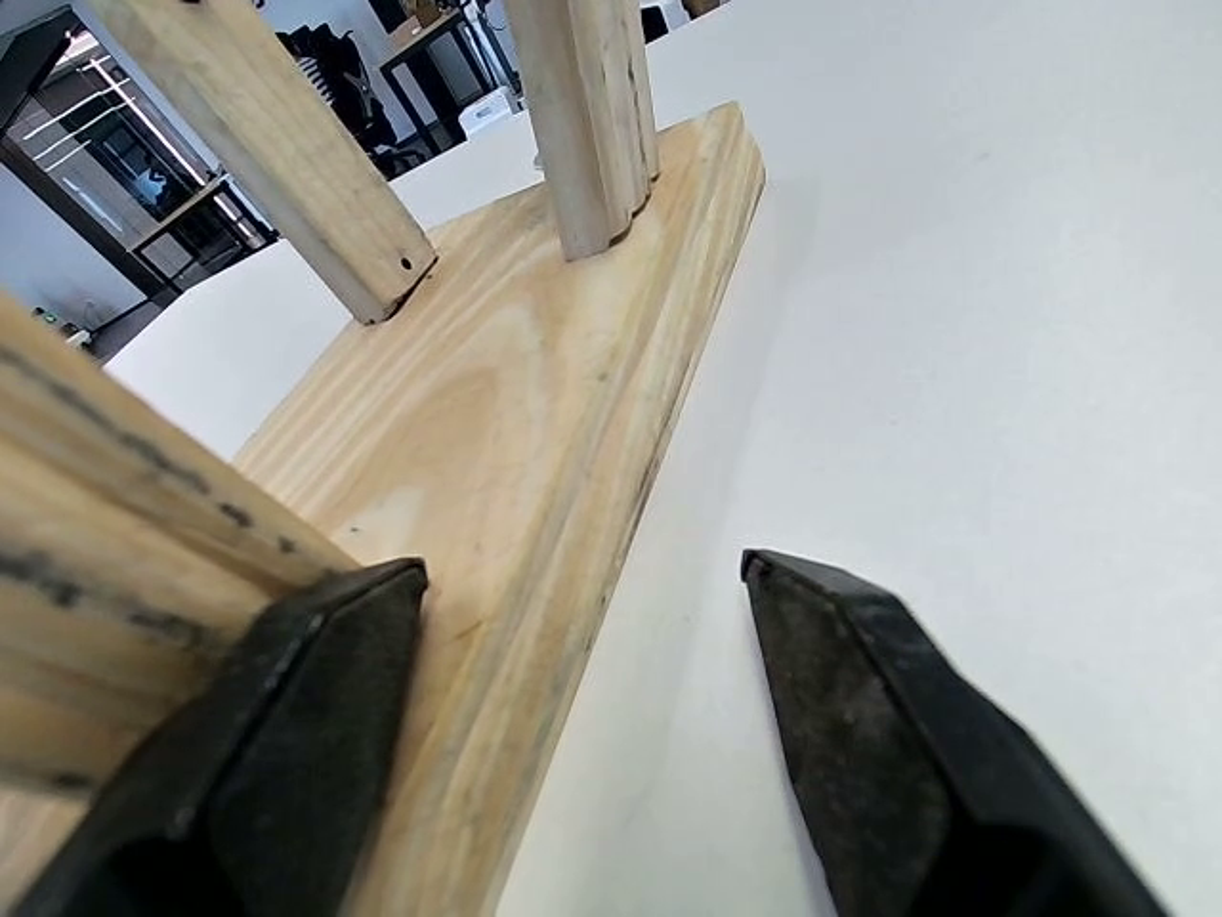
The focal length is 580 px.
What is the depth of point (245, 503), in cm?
7.8
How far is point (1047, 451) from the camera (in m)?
0.101
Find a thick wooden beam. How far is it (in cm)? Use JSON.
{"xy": [210, 52], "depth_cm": 17.6}
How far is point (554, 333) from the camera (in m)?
0.145
